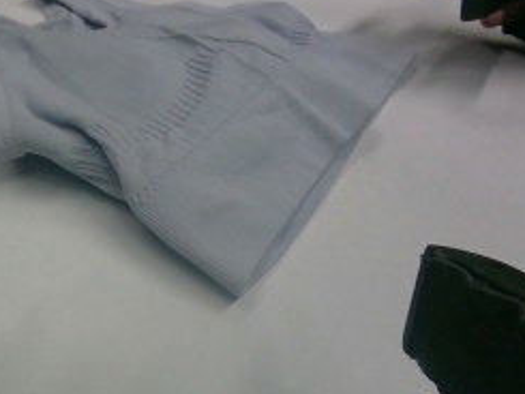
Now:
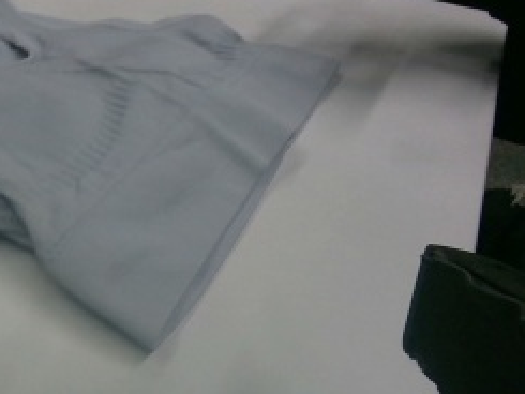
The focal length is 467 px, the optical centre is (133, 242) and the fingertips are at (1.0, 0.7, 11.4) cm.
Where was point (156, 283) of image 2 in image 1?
[241, 235]
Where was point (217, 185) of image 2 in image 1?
[299, 152]
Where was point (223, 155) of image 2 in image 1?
[305, 126]
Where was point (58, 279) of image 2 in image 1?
[146, 222]
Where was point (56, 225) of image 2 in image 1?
[146, 171]
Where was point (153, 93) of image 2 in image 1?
[237, 61]
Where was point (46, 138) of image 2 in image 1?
[132, 94]
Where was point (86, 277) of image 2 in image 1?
[175, 221]
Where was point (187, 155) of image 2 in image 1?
[271, 121]
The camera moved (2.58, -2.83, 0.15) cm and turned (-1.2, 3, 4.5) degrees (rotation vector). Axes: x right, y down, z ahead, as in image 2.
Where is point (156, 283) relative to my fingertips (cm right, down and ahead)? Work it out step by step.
In image 1: (241, 235)
Lens distortion: small
Corrected for the turn = (241, 235) rotated by (1.2, -3, -4.5) degrees = (214, 218)
Parallax in y = 218 - 283 = -65 px
Pixels from centre = 218 - 242 = -24 px
Depth = (focal length * move down - pixels from centre * move ahead) / parallax = (467 * (-2.83) - (-24) * 0.15) / (-65) = (-1321.61 - (-3.6)) / (-65) = -1318.01 / (-65) = 20.3 cm
Right of the camera = (x - centre x) * depth / focal length = (156 - 133) * 20.3 / 467 = 1.0 cm
Down from the camera = (y - centre y) * depth / focal length = (283 - 242) * 20.3 / 467 = 1.8 cm
Offset = (right, down, depth) - fingertips = (1.0, 1.8, 20.3) - (1.0, 0.7, 11.4) = (0.0, 1.1, 8.9) cm
Between the fingers? no
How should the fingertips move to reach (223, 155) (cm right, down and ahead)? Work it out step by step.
In image 1: (305, 126)
Lens distortion: small
Corrected for the turn = (305, 126) rotated by (1.2, -3, -4.5) degrees = (269, 106)
Parallax in y = 106 - 155 = -49 px
Pixels from centre = 106 - 242 = -136 px
Depth = (focal length * move down - pixels from centre * move ahead) / parallax = (467 * (-2.83) - (-136) * 0.15) / (-49) = (-1321.61 - (-20.4)) / (-49) = -1301.21 / (-49) = 26.6 cm
Right of the camera = (x - centre x) * depth / focal length = (223 - 133) * 26.6 / 467 = 5.1 cm
Down from the camera = (y - centre y) * depth / focal length = (155 - 242) * 26.6 / 467 = -5.0 cm
Offset = (right, down, depth) - fingertips = (5.1, -5.0, 26.6) - (1.0, 0.7, 11.4) = (4.1, -5.7, 15.2) cm
Between the fingers? no
